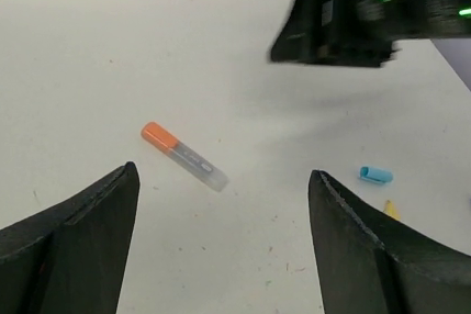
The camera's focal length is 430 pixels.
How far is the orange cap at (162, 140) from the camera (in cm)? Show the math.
Actual span ≈ 4.4 cm
Edges: (144, 126), (173, 148)
Apparent span = √((173 - 144)² + (148 - 126)²) = 36 px
Depth = focal length × actual span / apparent span = 430 × 4.4 / 36 = 52.6 cm
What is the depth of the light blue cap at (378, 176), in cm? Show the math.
Actual span ≈ 4.6 cm
Edges: (359, 171), (392, 180)
Apparent span = √((392 - 359)² + (180 - 171)²) = 34 px
Depth = focal length × actual span / apparent span = 430 × 4.6 / 34 = 58.2 cm
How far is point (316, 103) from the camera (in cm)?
64.4
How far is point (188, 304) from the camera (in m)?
0.433
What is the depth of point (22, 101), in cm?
50.4
